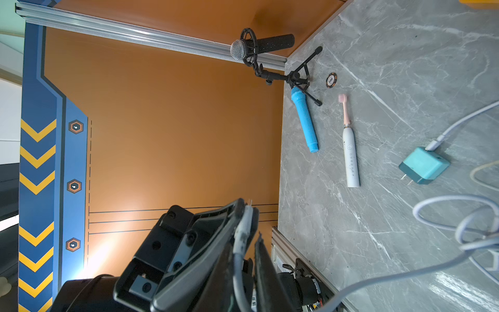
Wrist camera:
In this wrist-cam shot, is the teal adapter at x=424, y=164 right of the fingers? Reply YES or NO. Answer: YES
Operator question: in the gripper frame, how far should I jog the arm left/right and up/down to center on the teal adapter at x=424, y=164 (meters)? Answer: 0.285 meters right / 0.053 meters down
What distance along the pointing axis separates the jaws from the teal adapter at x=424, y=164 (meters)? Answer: 0.181 meters
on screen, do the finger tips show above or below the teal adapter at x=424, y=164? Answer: below
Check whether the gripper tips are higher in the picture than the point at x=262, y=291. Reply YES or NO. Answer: YES
